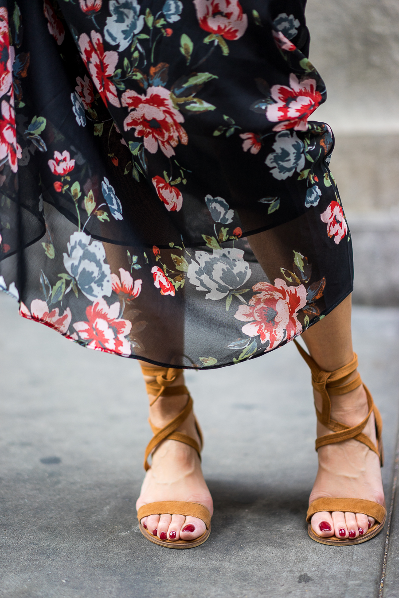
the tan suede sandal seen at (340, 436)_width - 7.8 cm
